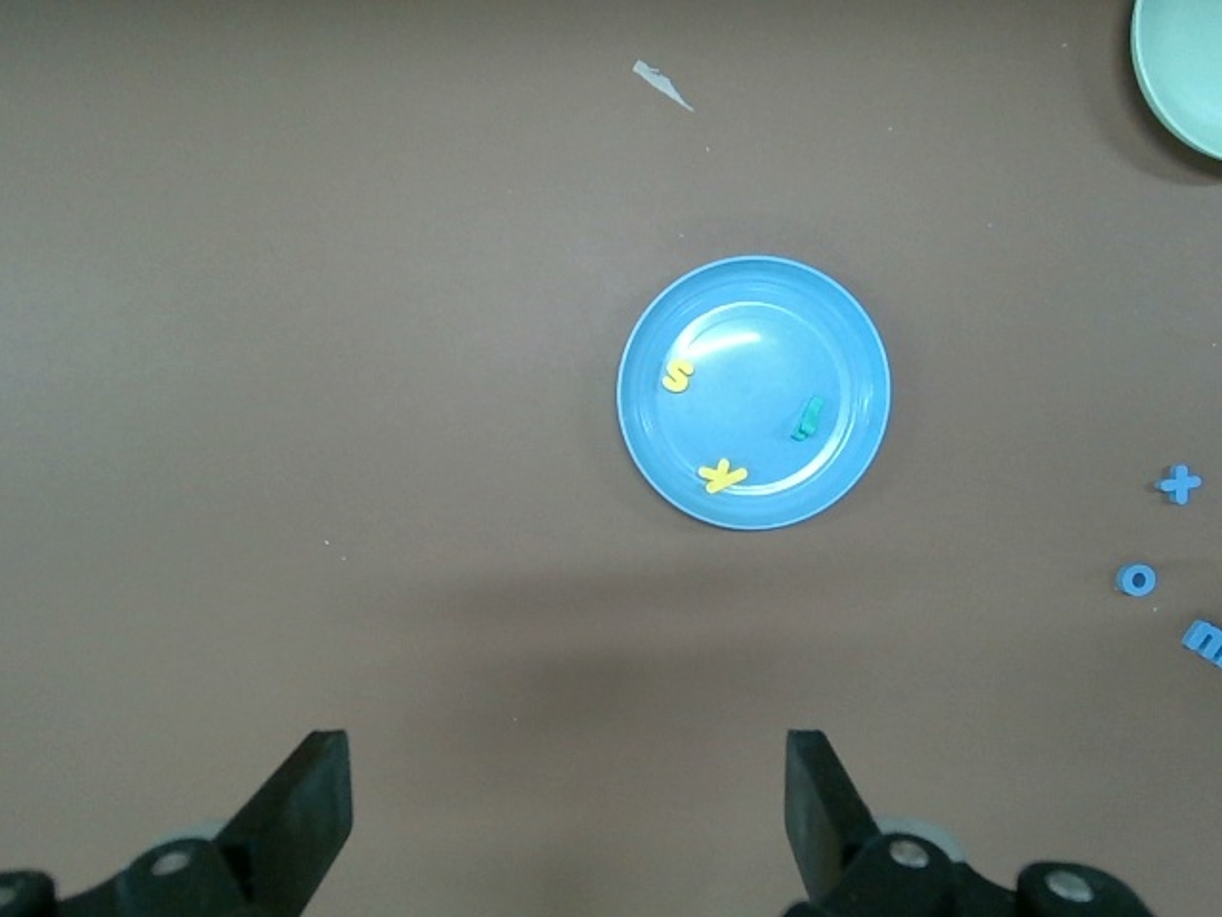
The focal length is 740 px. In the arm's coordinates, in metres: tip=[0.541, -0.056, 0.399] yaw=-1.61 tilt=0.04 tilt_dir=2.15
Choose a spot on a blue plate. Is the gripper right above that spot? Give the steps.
Blue plate: at (753, 367)
Going straight down, the gripper lands at: (620, 490)
Offset right in the picture ≈ 0.101 m
Offset up in the picture ≈ 0.091 m
Picture right, in the arm's axes = (cos(yaw), sin(yaw)) = (cos(-1.61), sin(-1.61)) = (-0.039, -0.999)
Picture up, in the arm's axes = (-sin(yaw), cos(yaw)) = (0.999, -0.039)
Move = offset right × picture right + offset up × picture up = 0.101 × (-0.039, -0.999) + 0.091 × (0.999, -0.039) = (0.087, -0.104) m
Target = tip + move = (0.541, -0.056) + (0.087, -0.104) = (0.628, -0.160) m
Length of the move = √(0.087² + (-0.104)²) = 0.136 m
Lined up (within 0.02 m)? 0.136 ≥ 0.02, so no
